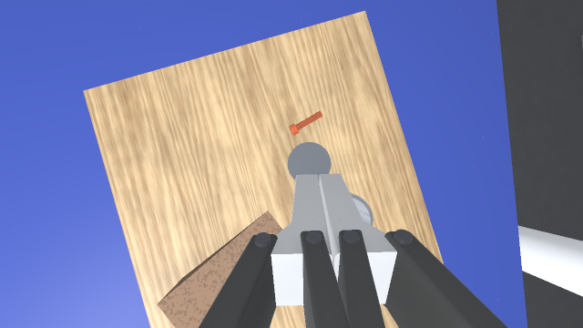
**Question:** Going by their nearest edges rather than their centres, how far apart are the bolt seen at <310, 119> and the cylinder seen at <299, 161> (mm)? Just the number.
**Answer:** 17

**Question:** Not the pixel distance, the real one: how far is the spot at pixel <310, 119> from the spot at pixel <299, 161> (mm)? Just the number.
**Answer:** 65

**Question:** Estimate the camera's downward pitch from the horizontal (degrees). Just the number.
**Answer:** 88

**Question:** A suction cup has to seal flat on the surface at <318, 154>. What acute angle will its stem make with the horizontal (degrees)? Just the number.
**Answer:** 90

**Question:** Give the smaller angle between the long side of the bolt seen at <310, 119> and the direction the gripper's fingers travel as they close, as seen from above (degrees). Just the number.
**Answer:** 29

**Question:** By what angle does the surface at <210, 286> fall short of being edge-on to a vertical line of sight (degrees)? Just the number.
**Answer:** 66

